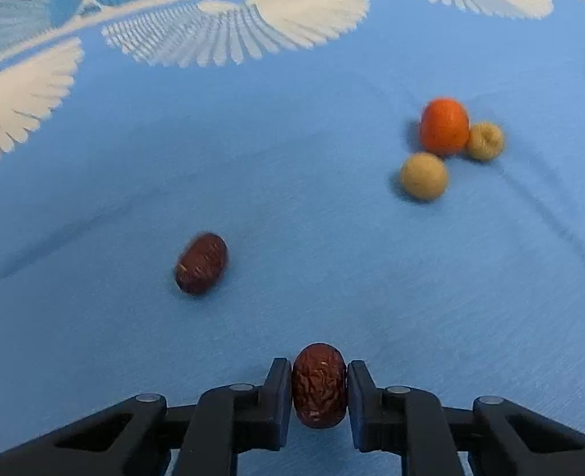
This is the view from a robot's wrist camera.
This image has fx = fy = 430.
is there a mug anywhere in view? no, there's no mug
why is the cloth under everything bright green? the cloth is actually blue, with a whitish pattern near the top.
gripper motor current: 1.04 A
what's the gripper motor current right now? 1.04 A
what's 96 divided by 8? 12
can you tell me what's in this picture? a black gripper is at a dark red wrinkled oval item on a blue cloth, with another like it, an orange round item and two tan balls further away.
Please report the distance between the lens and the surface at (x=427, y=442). 75 millimetres
